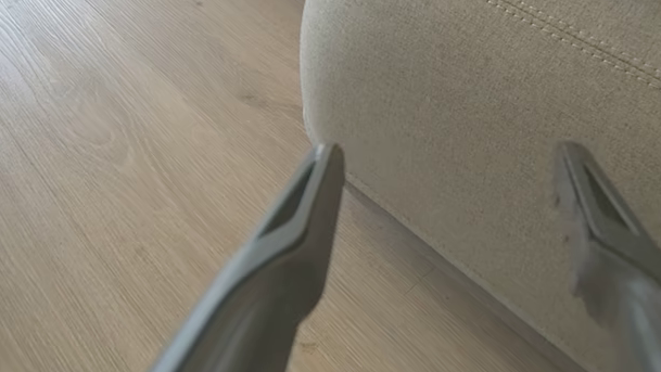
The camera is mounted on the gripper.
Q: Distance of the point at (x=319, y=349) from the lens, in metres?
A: 0.527 metres
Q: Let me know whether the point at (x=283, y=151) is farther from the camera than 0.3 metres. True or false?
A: true
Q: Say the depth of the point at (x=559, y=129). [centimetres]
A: 29.2 centimetres
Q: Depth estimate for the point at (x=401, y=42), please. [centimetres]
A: 36.0 centimetres
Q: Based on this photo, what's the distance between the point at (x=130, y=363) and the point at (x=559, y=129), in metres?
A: 0.425 metres
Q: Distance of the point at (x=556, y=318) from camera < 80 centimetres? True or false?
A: true
